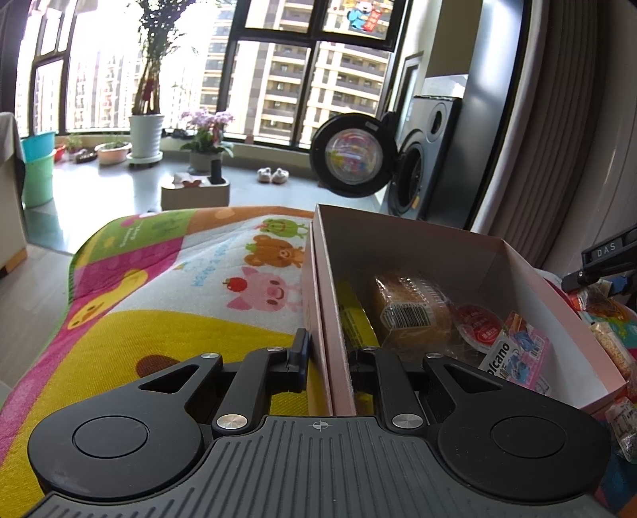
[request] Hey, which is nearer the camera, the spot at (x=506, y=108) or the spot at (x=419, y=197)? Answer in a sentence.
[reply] Between the spot at (x=506, y=108) and the spot at (x=419, y=197), the one closer to the camera is the spot at (x=506, y=108).
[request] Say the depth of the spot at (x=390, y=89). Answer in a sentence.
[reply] The estimated depth of the spot at (x=390, y=89) from the camera is 204.1 centimetres.
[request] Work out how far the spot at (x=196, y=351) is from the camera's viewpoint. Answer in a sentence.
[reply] Relative to the camera, the spot at (x=196, y=351) sits at a depth of 16.4 centimetres.
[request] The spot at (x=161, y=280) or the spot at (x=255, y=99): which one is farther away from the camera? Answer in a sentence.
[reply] Of the spot at (x=161, y=280) and the spot at (x=255, y=99), the one sitting further away is the spot at (x=255, y=99).
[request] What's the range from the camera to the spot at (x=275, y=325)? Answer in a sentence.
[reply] Seen from the camera, the spot at (x=275, y=325) lies at a depth of 20.0 centimetres.
